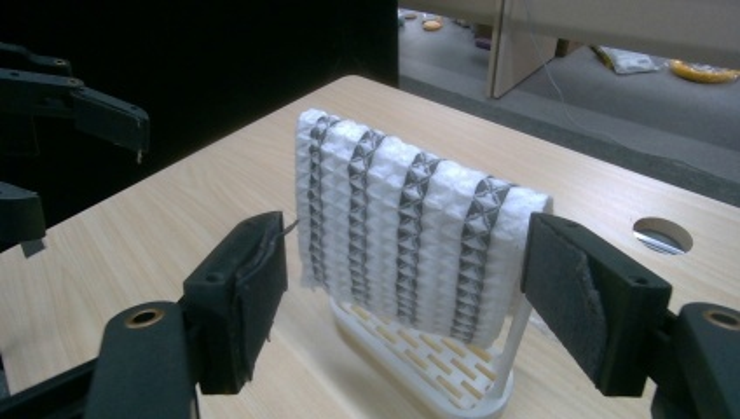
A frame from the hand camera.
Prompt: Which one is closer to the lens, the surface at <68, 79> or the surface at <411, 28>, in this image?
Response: surface at <68, 79>

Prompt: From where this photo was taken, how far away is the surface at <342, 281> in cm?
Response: 25.1

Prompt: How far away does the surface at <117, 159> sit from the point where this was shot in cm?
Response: 99.2

